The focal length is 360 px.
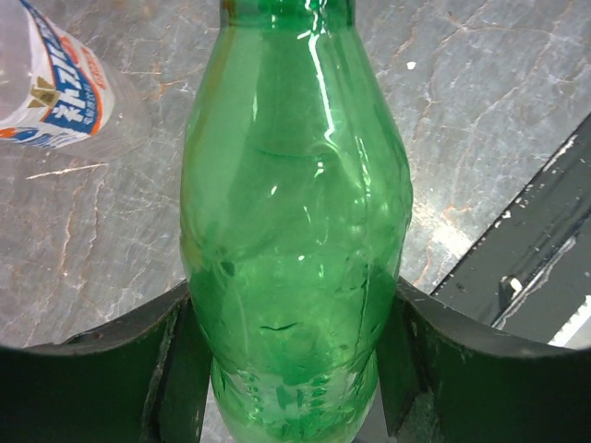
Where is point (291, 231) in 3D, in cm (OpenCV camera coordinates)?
(-0.2, 0.2, 7.9)

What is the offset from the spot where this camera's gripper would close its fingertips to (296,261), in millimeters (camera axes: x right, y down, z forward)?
(1, -11, -68)

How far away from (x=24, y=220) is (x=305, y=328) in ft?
1.062

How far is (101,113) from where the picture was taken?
0.218 metres

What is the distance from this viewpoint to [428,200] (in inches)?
12.69

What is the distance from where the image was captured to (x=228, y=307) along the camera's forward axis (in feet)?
0.285

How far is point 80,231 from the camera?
309 mm

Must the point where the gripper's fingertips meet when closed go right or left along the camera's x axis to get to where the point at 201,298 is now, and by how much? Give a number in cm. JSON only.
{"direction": "left", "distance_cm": 2.3}

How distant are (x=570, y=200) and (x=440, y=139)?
0.134m

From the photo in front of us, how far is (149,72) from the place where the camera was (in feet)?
0.993

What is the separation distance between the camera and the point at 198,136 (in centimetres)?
8.0

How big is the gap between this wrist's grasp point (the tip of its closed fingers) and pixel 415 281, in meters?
0.210

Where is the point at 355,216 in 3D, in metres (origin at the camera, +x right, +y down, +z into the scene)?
(0.012, -0.001, 0.082)

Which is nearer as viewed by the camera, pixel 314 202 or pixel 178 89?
pixel 314 202

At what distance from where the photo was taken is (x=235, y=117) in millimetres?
76

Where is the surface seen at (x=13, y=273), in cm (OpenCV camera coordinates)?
(-24.8, 4.4, 30.9)

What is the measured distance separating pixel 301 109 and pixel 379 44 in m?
0.277

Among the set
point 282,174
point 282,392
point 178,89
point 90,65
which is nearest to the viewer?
point 282,174

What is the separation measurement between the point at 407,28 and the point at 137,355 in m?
0.334

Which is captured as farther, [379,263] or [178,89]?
[178,89]

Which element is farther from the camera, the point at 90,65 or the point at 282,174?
the point at 90,65

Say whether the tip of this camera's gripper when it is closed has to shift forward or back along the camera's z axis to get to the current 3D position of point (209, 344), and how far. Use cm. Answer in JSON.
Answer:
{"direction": "back", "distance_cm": 4.7}

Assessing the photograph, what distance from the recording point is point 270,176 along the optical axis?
3.04 inches

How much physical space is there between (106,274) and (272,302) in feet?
0.926

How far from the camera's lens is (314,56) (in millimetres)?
76

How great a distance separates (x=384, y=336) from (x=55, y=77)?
0.190m

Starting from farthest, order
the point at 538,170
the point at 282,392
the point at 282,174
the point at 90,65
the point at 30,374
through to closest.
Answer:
the point at 538,170 > the point at 90,65 > the point at 282,392 > the point at 282,174 > the point at 30,374
